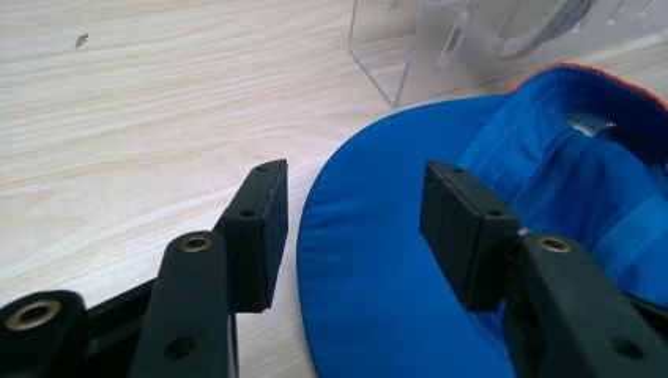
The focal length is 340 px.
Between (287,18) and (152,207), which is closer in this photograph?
(152,207)

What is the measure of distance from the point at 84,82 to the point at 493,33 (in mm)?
249

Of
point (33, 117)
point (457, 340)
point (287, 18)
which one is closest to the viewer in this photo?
point (457, 340)

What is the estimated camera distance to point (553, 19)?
0.631 feet

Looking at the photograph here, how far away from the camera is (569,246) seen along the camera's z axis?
0.230ft

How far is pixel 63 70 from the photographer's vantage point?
0.212 metres

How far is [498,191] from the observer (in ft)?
0.518

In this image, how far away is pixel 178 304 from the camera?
0.184 feet

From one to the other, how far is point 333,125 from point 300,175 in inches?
1.68

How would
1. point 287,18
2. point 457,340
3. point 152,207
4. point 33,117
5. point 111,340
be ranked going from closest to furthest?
point 111,340 < point 457,340 < point 152,207 < point 33,117 < point 287,18

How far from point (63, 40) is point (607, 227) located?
1.089 feet

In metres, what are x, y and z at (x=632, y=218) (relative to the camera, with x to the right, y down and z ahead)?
(0.127, 0.012, 0.145)

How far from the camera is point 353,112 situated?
0.215 meters

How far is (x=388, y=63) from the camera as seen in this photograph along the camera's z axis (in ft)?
0.801

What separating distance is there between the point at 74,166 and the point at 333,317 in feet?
0.499

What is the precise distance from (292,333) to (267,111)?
0.129 meters

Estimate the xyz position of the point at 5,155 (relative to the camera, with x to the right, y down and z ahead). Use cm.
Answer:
(-16.9, -1.8, 17.4)

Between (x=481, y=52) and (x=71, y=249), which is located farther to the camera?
(x=481, y=52)

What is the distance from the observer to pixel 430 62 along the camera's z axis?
20.0 centimetres

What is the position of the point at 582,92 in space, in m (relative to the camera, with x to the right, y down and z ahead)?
(0.134, -0.053, 0.184)

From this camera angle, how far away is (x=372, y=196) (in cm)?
15.0

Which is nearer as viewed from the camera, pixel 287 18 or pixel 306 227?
pixel 306 227

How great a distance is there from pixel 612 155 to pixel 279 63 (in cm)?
19.8
